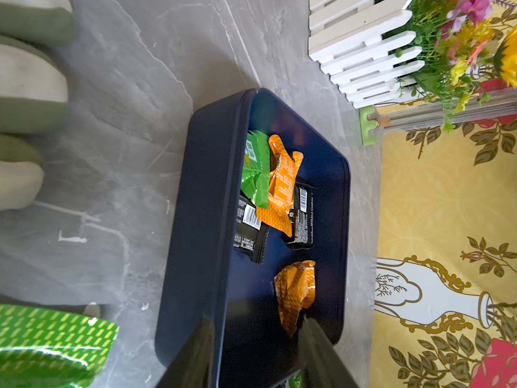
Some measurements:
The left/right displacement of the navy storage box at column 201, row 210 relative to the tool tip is 3.3 cm to the left.
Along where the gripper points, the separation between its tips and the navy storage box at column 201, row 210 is 7.3 cm.
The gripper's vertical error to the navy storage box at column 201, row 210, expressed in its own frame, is 1.0 cm up.
